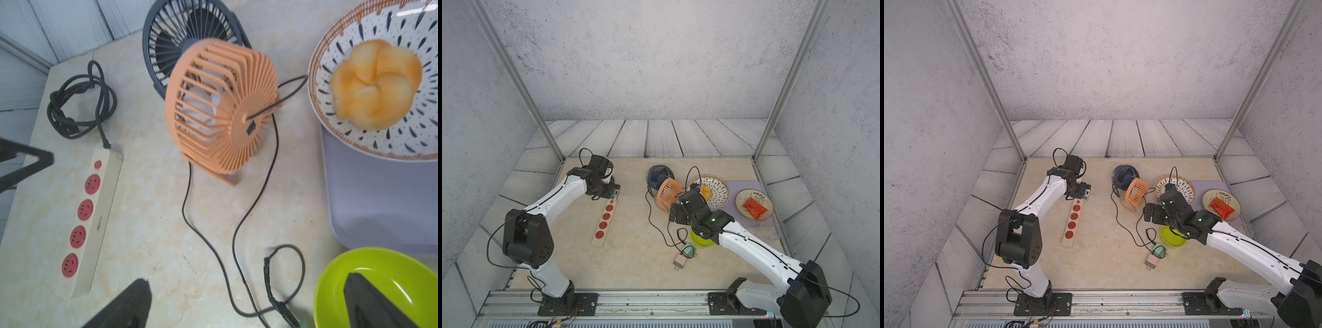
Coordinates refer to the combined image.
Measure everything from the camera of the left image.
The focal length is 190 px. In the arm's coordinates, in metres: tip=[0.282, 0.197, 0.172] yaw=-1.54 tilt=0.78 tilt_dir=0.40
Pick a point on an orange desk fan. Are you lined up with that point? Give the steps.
Orange desk fan: pixel (221, 108)
Spot straight below the gripper: (281, 250)
Error right in the image: about -0.027 m
Error up in the image: about 0.119 m
Image right, in the arm's axes = (cos(yaw), sin(yaw)) = (cos(-1.54), sin(-1.54)) = (0.031, -1.000)
Image up, in the arm's axes = (-sin(yaw), cos(yaw)) = (1.000, 0.031)
Move = error right * image right + error up * image up = -0.027 * (0.031, -1.000) + 0.119 * (1.000, 0.031) = (0.118, 0.031) m
Target = tip + move = (0.282, 0.197) + (0.118, 0.031) = (0.400, 0.228) m
Length of the move = sqrt(0.118^2 + 0.031^2) = 0.122 m
Lined up (within 0.02 m)? 0.122 >= 0.02, so no
